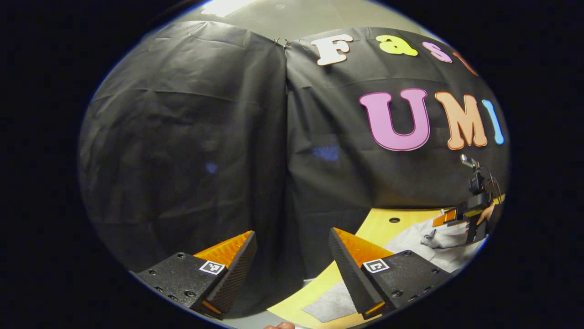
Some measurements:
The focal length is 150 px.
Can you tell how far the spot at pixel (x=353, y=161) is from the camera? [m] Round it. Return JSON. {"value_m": 0.68}
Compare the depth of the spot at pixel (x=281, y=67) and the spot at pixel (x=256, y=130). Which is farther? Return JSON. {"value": "spot at pixel (x=281, y=67)"}
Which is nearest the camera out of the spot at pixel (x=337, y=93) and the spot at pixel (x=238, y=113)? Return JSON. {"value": "spot at pixel (x=238, y=113)"}
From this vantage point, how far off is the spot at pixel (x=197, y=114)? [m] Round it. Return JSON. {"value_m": 0.33}
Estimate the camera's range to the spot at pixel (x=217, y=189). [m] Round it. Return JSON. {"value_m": 0.38}
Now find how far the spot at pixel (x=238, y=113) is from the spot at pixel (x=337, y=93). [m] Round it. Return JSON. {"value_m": 0.52}
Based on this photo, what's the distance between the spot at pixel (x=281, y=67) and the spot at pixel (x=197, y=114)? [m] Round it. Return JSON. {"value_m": 0.70}
